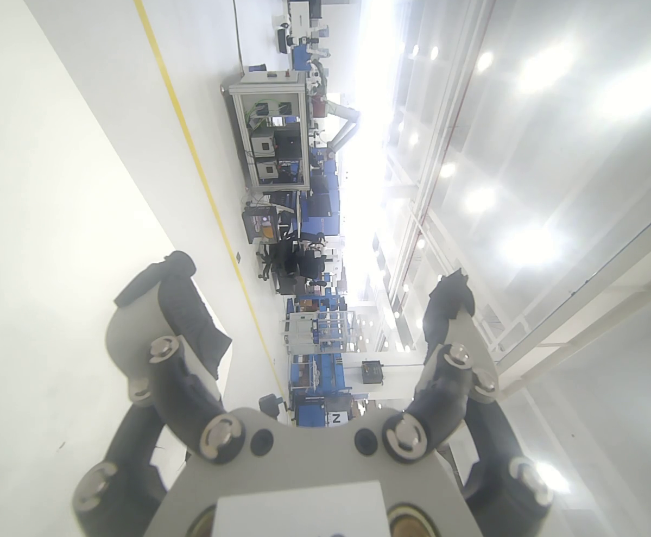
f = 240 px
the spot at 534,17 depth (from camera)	3.54 meters
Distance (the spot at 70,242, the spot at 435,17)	7.27 meters
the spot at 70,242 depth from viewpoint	0.32 meters
